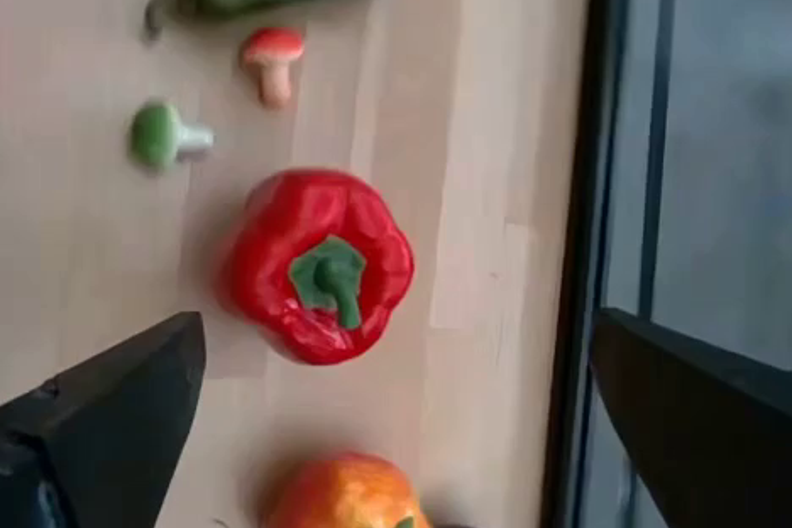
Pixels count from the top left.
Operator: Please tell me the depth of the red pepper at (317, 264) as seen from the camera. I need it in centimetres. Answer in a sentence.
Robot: The z-distance from the camera to the red pepper at (317, 264) is 20 cm.
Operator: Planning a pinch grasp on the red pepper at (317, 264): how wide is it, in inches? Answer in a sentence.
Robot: To grasp the red pepper at (317, 264), the gripper must open about 3 in.
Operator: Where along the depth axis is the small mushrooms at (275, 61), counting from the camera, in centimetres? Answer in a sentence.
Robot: The small mushrooms at (275, 61) has a depth from the camera of 26 cm.
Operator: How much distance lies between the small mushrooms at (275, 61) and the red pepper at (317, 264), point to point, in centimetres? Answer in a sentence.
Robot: The vector from the small mushrooms at (275, 61) to the red pepper at (317, 264) has a length of 11 cm.
